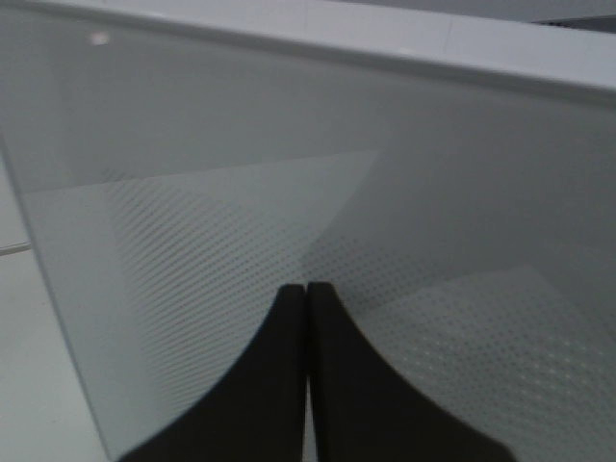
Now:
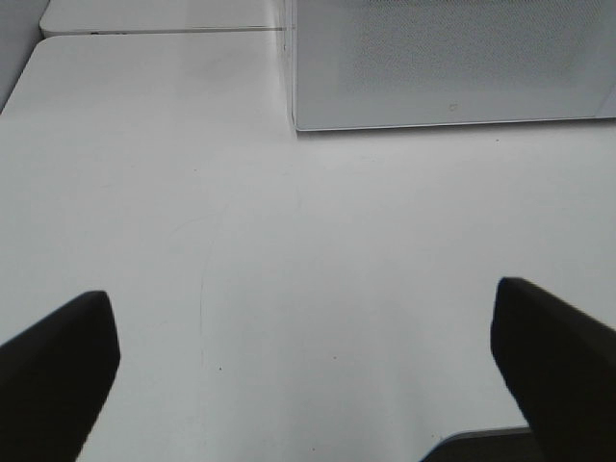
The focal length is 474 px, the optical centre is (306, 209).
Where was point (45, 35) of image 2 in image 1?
out of view
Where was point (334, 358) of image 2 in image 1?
out of view
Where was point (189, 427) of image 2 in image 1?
out of view
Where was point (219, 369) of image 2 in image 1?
out of view
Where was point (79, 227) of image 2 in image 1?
out of view
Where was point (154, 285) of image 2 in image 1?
out of view
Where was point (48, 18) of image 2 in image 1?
out of view
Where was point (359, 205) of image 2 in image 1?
out of view
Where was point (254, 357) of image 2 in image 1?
out of view
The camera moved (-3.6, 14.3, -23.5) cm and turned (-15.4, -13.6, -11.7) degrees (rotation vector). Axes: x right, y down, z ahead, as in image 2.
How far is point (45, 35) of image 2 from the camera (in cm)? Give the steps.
Same point in image 1: out of view, so can't triangulate
Depth ~ 70.2 cm
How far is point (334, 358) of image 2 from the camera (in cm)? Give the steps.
Same point in image 1: out of view, so can't triangulate
Depth ~ 38.2 cm
